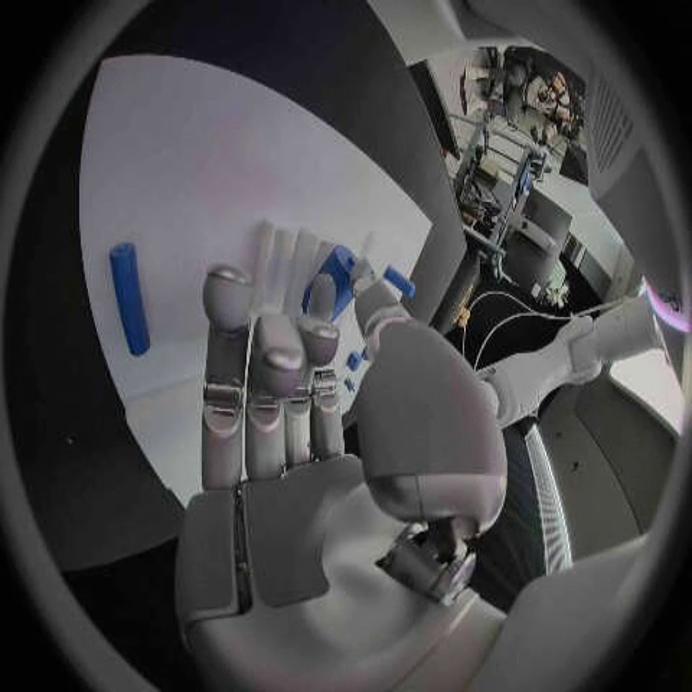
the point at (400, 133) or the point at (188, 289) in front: point at (188, 289)
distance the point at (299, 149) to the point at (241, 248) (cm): 7
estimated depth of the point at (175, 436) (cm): 14
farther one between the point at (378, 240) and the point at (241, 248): point at (378, 240)
